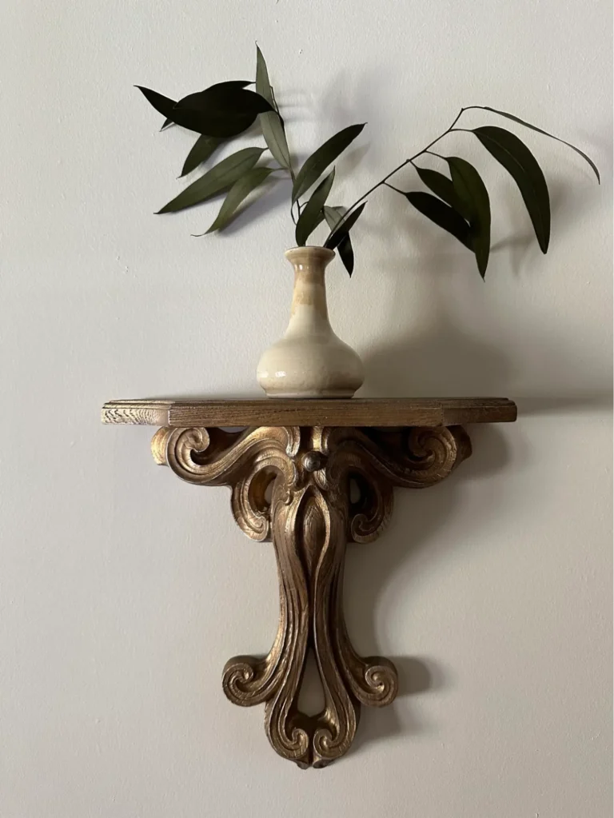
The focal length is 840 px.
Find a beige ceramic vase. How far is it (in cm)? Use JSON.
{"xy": [310, 341], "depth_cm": 60.6}
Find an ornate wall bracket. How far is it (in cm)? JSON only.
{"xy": [305, 540], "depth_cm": 62.9}
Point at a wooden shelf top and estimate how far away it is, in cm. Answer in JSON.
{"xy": [312, 411], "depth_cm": 56.0}
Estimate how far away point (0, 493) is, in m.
0.68
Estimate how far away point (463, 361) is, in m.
0.69
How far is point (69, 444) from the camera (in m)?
0.68
